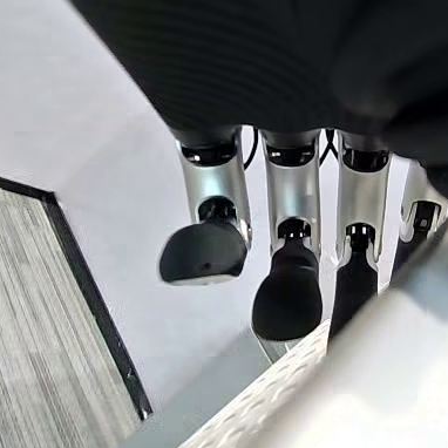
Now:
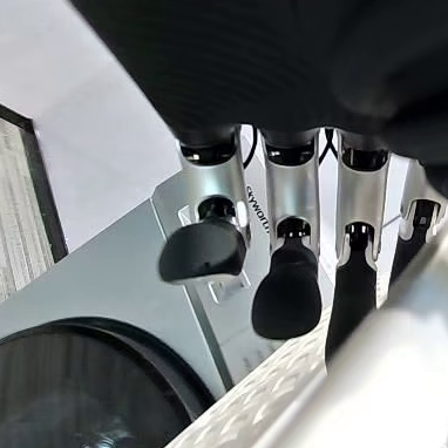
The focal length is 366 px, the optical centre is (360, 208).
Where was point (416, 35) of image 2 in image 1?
on the gripper
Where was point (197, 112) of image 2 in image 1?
on the gripper
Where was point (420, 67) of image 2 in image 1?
on the gripper
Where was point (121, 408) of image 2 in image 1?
out of view
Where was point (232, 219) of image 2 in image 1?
on the gripper
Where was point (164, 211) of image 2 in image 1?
hidden
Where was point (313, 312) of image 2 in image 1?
on the gripper
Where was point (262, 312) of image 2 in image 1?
on the gripper
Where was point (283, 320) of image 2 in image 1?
on the gripper
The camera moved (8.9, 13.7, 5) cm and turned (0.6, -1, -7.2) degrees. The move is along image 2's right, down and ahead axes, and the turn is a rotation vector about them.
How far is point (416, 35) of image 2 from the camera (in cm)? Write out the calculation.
Same point in image 1: it moves with the camera, so can't triangulate
Depth by eye ≈ 5.7 cm
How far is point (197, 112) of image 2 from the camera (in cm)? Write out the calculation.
Same point in image 1: it moves with the camera, so can't triangulate
Depth by eye ≈ 8.4 cm
